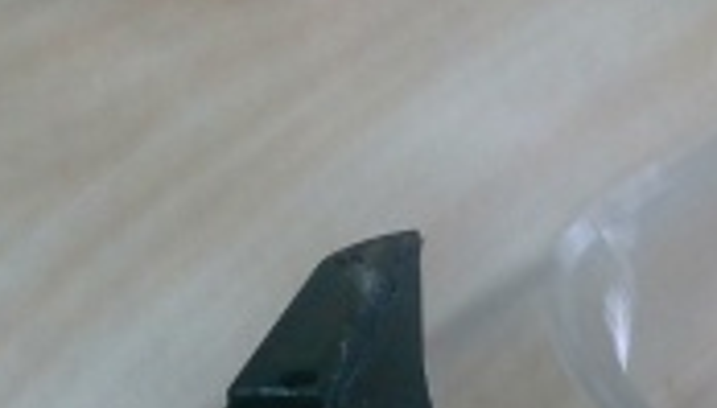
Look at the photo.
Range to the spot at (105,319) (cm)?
About 18.1 centimeters.
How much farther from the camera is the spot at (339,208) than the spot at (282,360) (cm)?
About 11.0 centimeters.
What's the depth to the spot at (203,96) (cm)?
About 20.7 centimeters.
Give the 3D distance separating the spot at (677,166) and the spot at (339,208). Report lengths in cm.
About 7.4 centimeters.
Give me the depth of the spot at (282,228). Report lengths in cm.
About 18.8 centimeters.
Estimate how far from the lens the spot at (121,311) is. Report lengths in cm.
About 18.1 centimeters.
